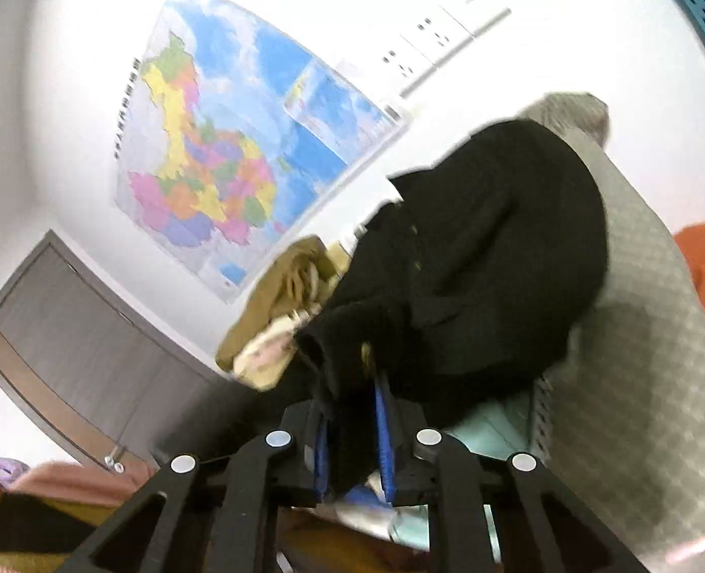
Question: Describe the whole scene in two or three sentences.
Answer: A black gripper is holding up a piece of dark cloth in a room with white walls, and the view is tilted. More cloth in brown, cream and other colours is heaped around it, with a pale patterned fabric on the right. Behind are a colourful map, some wall sockets and a grey-brown door.

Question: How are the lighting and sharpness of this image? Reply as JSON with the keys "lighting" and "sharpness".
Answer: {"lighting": "bright, with pale walls and little detail in the dark cloth", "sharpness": "somewhat soft, with blur on part of the dark cloth"}

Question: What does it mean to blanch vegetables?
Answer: Boil briefly, then chill in ice water

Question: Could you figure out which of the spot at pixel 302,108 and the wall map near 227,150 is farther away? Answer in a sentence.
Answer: Between the spot at pixel 302,108 and the wall map near 227,150, the object deeper in the scene is the wall map near 227,150.

